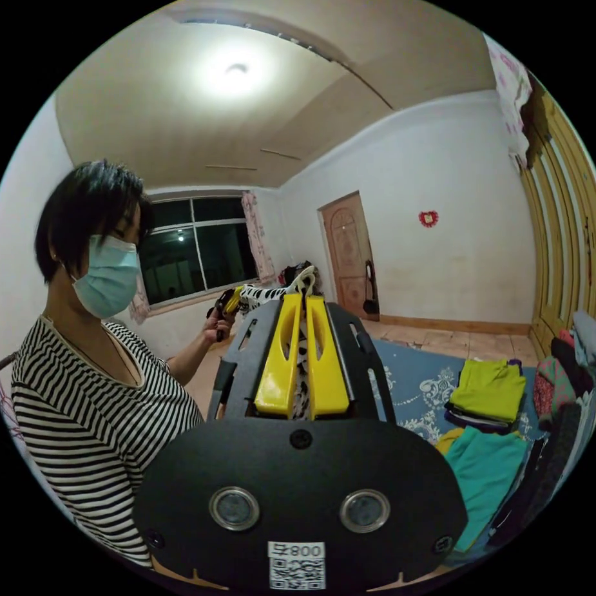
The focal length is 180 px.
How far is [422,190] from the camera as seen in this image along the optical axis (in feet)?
6.424

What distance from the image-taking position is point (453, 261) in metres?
1.885

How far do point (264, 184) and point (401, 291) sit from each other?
3.876 metres

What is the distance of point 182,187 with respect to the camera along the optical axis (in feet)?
9.482

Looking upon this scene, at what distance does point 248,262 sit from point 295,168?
2409 mm

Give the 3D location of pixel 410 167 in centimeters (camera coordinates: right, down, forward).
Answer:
(166.0, -194.3, 195.8)

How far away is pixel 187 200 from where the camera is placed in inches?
126.59

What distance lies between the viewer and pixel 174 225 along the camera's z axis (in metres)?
3.106

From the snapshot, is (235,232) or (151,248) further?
(235,232)

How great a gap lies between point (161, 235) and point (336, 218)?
3.587 metres

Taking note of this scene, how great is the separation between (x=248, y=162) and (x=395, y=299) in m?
3.682

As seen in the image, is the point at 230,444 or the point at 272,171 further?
the point at 272,171

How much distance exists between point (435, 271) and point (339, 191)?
7.306 feet

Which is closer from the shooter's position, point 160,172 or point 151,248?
point 160,172

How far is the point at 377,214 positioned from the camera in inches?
103.63

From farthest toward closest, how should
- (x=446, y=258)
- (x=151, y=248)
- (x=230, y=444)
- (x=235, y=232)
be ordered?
(x=235, y=232) > (x=151, y=248) > (x=446, y=258) > (x=230, y=444)

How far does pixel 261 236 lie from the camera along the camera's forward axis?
3.975 meters

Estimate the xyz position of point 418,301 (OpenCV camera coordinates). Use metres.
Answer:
(1.857, 0.041, 2.418)

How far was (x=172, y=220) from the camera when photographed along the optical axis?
3.061m

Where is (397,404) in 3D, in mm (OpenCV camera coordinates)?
(488, 524, 714)

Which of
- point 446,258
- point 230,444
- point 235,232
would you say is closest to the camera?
point 230,444

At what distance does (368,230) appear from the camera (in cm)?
284.0

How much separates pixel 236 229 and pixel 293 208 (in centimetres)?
144.5
